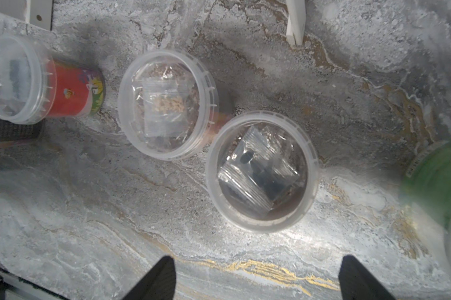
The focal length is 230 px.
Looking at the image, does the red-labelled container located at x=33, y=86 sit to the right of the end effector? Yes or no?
no
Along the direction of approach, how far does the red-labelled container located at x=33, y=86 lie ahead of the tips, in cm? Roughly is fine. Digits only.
12
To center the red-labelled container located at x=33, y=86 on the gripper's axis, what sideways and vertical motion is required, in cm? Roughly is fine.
left: 18, up: 4
